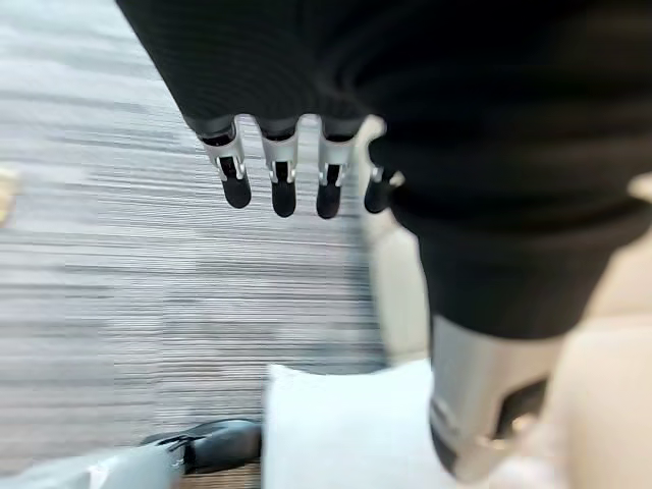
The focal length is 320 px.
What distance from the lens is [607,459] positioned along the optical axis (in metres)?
0.207

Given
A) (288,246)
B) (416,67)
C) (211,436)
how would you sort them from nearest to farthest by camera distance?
(416,67), (211,436), (288,246)

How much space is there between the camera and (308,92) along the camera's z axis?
7.9 centimetres

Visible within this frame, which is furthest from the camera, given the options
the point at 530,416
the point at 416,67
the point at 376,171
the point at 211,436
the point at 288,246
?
the point at 288,246

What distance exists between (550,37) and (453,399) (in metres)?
0.075

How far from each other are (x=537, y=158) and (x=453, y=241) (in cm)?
1.9

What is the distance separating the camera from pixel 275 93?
0.266ft

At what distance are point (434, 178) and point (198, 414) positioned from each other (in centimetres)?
55.3

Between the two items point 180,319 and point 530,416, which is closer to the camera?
point 530,416

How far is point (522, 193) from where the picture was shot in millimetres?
51

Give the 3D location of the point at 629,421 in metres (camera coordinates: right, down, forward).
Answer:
(0.192, 0.102, 0.205)

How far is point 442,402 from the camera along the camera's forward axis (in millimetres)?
84

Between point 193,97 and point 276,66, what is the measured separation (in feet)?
0.089

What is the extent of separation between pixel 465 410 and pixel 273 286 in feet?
1.743

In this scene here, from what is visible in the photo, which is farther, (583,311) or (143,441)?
(143,441)

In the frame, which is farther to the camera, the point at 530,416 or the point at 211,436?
the point at 211,436

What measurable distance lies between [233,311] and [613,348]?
502 millimetres

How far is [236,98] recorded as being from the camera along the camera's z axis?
0.274 ft

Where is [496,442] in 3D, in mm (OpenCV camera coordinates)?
(42, 46, 82)

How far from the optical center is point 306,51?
62mm

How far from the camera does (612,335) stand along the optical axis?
222 millimetres

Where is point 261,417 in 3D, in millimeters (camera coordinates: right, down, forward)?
(-113, 246, 512)

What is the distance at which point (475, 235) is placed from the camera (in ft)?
0.188
